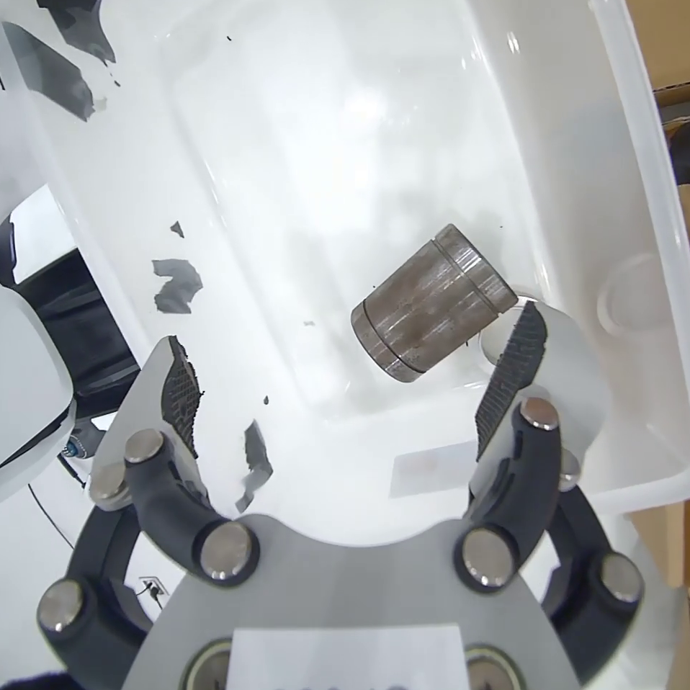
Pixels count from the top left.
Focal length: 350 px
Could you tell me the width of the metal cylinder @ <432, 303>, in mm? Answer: 48 millimeters
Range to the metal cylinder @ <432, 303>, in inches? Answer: 6.2 inches
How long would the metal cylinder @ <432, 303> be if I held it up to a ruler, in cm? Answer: 7.0 centimeters
